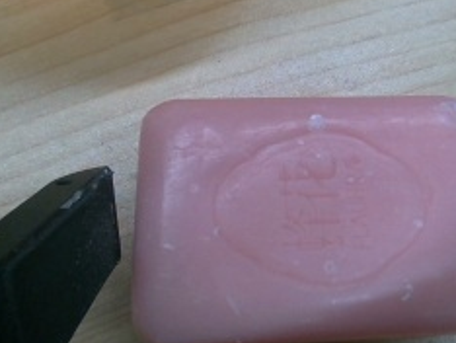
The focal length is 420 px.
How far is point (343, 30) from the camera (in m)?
0.131
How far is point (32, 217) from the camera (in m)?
0.068
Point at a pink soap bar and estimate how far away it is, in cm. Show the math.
Pixel: (318, 227)
Opposite edges: (311, 100), (321, 341)
Size in pixels = sqrt((321 - 311)^2 + (341 - 100)^2) = 241 px
Physical size: about 4.9 cm
Depth = focal length * physical size / size in pixels = 420 * 4.9 / 241 = 8.5 cm
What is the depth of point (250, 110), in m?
0.092
